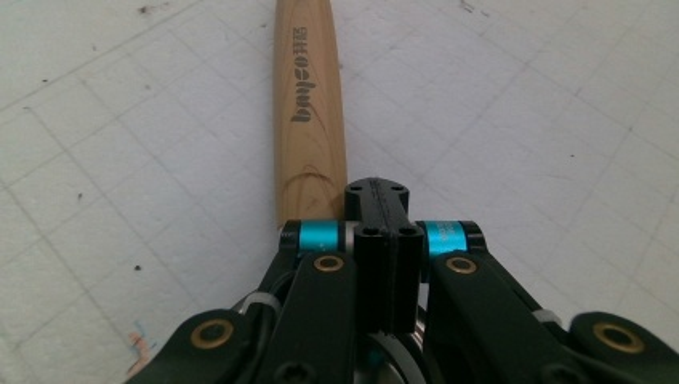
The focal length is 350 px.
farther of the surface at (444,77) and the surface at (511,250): The surface at (444,77).
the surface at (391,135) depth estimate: 5.2in.
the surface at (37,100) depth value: 5.1in.
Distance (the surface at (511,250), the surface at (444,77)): 3.0in.
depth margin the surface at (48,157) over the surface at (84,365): 1.0in.
